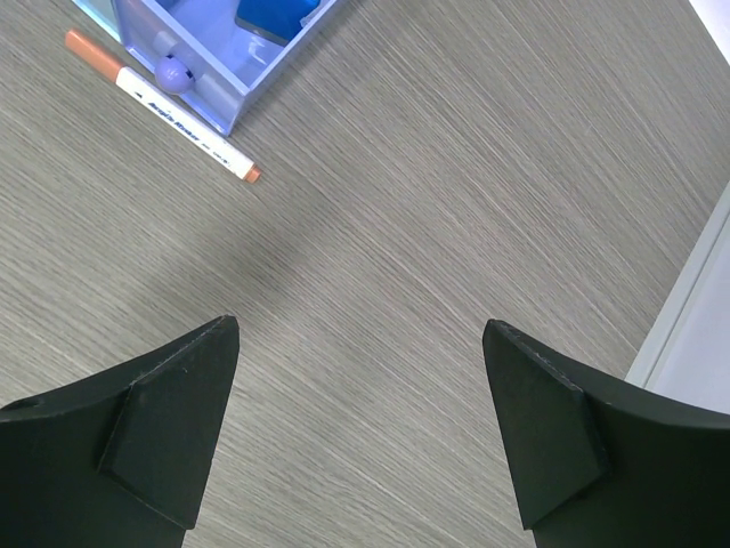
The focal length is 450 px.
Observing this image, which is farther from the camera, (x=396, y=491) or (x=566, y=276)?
(x=566, y=276)

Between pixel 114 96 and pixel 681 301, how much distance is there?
528 millimetres

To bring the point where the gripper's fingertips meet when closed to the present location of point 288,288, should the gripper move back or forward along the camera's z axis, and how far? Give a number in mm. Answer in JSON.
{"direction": "forward", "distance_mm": 141}

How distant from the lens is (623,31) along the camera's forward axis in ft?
1.351

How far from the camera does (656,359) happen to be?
0.447 m

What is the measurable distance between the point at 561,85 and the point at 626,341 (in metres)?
0.238

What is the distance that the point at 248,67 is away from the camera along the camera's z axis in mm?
279

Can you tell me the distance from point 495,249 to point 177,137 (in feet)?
0.790

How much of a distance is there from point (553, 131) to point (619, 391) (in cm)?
34.4

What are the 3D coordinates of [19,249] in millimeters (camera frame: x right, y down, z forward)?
(-185, -13, 236)

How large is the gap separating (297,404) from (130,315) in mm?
115

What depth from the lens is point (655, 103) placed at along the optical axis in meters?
0.427

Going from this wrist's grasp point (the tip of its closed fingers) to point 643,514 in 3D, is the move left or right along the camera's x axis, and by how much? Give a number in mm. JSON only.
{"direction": "right", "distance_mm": 44}

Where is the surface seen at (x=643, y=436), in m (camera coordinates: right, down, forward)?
(0.040, 0.023, 0.063)

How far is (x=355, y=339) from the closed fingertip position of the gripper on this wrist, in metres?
0.161

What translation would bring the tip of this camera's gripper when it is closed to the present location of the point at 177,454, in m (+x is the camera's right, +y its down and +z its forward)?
(-0.041, 0.024, -0.047)

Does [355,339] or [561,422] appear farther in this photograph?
[355,339]

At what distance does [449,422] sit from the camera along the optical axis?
336 mm

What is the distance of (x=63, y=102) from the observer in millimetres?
244

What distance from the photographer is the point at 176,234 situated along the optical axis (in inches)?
10.46

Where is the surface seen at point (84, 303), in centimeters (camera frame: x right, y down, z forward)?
(-15.7, 1.7, 24.7)

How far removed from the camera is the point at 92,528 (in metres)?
0.075

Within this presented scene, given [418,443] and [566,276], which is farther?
[566,276]

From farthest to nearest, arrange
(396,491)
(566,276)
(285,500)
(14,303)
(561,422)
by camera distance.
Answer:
1. (566,276)
2. (396,491)
3. (285,500)
4. (14,303)
5. (561,422)

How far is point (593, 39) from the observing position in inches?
15.63

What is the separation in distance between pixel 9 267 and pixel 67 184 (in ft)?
0.174

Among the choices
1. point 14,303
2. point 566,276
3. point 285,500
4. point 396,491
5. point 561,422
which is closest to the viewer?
point 561,422
